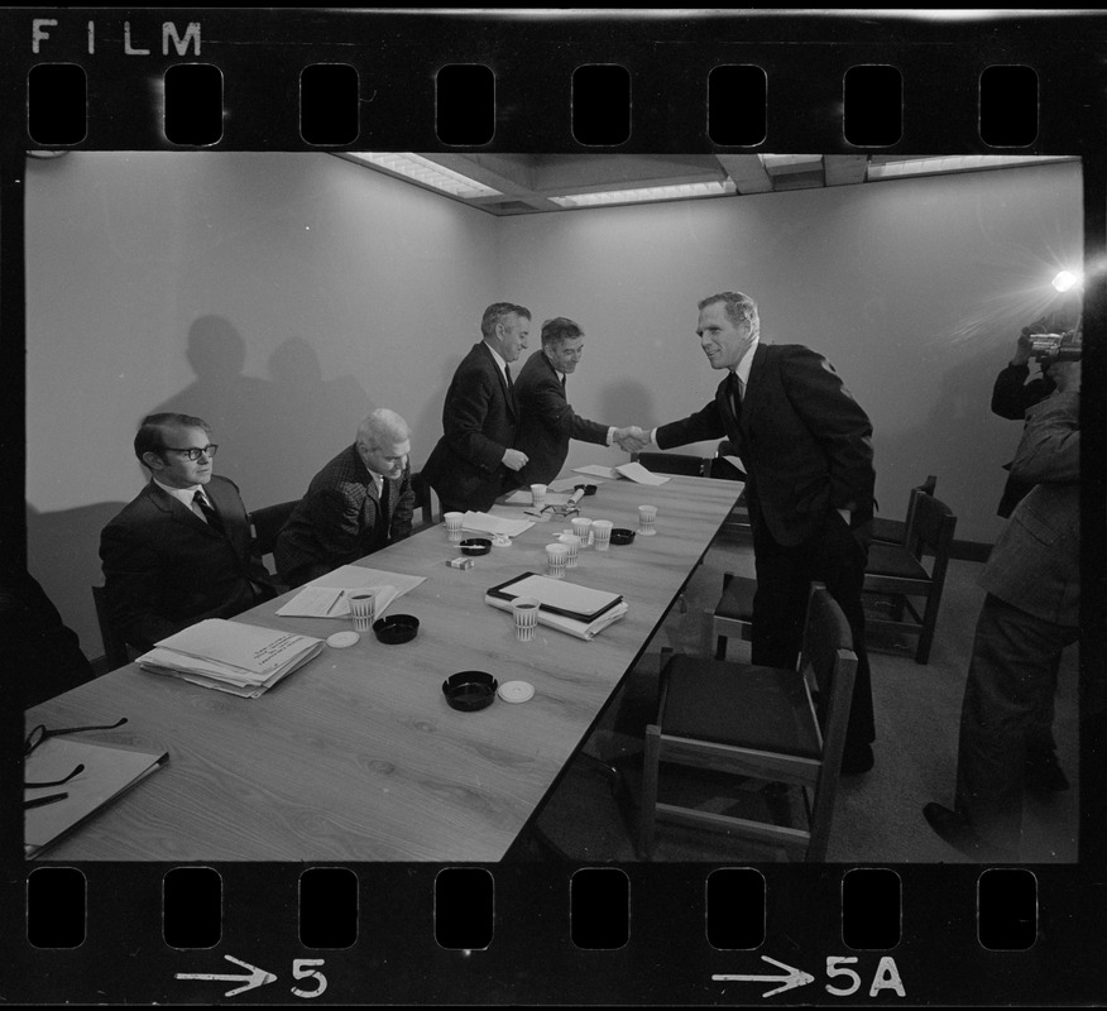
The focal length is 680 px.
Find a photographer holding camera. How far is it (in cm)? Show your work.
Position in the image: (1021, 629)
Edges: (979, 857), (1074, 334)
Apparent size = sqrt((1074 - 979)^2 + (857 - 334)^2) = 532 px
Physical size: about 136.2 cm
Distance = focal length * physical size / apparent size = 680 * 136.2 / 532 = 174.1 cm
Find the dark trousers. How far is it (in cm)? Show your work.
Position in the image: (1005, 715)
Edges: (985, 837), (1022, 612)
Apparent size = sqrt((1022 - 985)^2 + (837 - 612)^2) = 228 px
Physical size: about 60.5 cm
Distance = focal length * physical size / apparent size = 680 * 60.5 / 228 = 180.4 cm
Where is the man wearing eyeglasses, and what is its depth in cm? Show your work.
Position in the image: (178, 538)
Edges: (173, 632), (186, 415)
Apparent size = sqrt((186 - 173)^2 + (632 - 415)^2) = 217 px
Physical size: about 66.1 cm
Distance = focal length * physical size / apparent size = 680 * 66.1 / 217 = 207.1 cm
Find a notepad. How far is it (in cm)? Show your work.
Position in the image: (81, 787)
Edges: (23, 822), (166, 751)
Apparent size = sqrt((166 - 23)^2 + (822 - 751)^2) = 160 px
Physical size: about 27.1 cm
Distance = focal length * physical size / apparent size = 680 * 27.1 / 160 = 115.2 cm
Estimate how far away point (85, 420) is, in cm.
250.4
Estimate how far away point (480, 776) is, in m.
1.17
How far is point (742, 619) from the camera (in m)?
2.46
